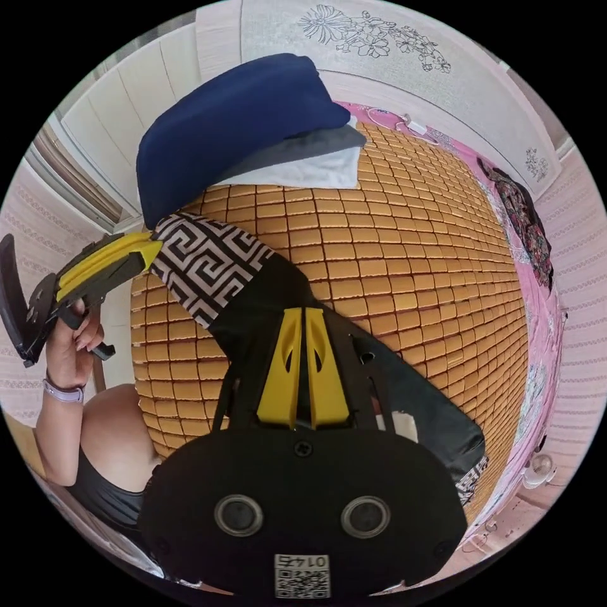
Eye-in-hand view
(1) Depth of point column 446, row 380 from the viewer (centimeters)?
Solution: Estimated at 14.4 cm.
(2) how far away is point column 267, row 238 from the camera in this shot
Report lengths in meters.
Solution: 0.157 m or so.
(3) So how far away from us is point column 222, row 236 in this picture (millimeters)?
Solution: Its depth is about 154 mm.
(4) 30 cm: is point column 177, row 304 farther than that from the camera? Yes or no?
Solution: no
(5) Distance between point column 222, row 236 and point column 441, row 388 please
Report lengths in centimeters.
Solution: Roughly 27.3 cm in a straight line.
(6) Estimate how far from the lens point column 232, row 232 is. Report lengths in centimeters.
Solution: Somewhere near 15.4 cm.
